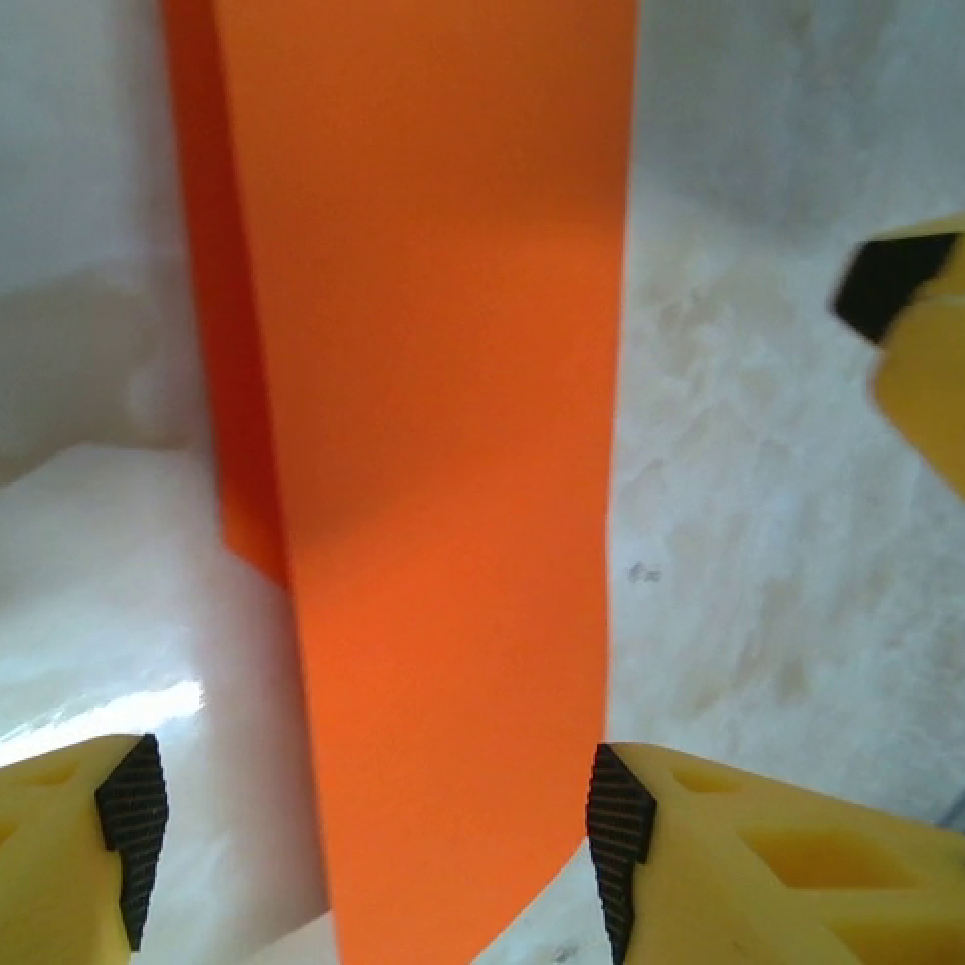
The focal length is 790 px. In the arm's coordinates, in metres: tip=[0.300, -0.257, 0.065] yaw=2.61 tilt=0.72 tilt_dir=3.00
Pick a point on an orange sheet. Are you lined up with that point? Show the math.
Orange sheet: at (431, 149)
Where the gripper would land if it went straight down: (186, 646)
Offset right in the image ≈ 0.042 m
Offset up in the image ≈ 0.082 m
Image right, in the arm's axes = (cos(yaw), sin(yaw)) = (cos(2.61), sin(2.61)) = (-0.862, 0.507)
Image up, in the arm's axes = (-sin(yaw), cos(yaw)) = (-0.507, -0.862)
Move = offset right * image right + offset up * image up = 0.042 * (-0.862, 0.507) + 0.082 * (-0.507, -0.862) = (-0.078, -0.049) m
Target = tip + move = (0.300, -0.257) + (-0.078, -0.049) = (0.222, -0.306) m
Length of the move = sqrt((-0.078)^2 + (-0.049)^2) = 0.092 m
Lined up (within 0.02 m)? 0.092 >= 0.02, so no
